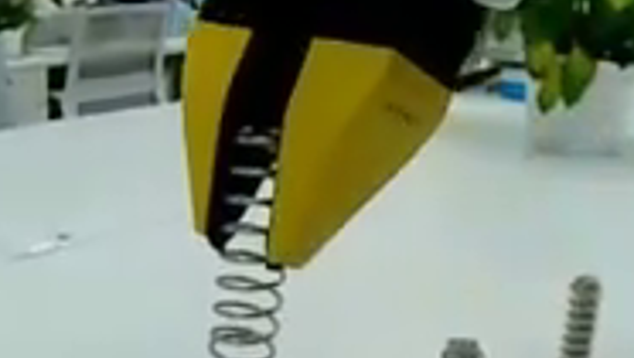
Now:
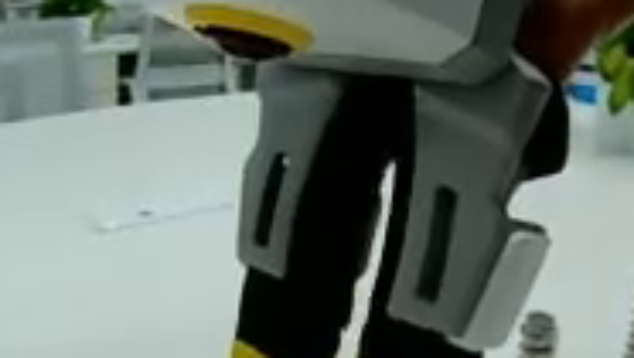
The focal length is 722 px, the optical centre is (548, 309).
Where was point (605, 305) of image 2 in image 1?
[535, 323]
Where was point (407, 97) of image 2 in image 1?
moved
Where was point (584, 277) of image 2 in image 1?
[514, 286]
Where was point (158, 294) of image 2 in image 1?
[73, 325]
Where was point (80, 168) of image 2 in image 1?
[0, 190]
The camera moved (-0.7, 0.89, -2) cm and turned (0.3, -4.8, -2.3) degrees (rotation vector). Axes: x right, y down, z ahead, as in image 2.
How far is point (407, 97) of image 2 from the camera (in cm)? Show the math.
Match in image 1: it moved, so can't triangulate
Estimated depth ≈ 18.0 cm
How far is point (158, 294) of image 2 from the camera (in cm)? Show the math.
Match in image 1: (73, 325)
Lens distortion: too large to triangulate
Estimated depth ≈ 38.2 cm
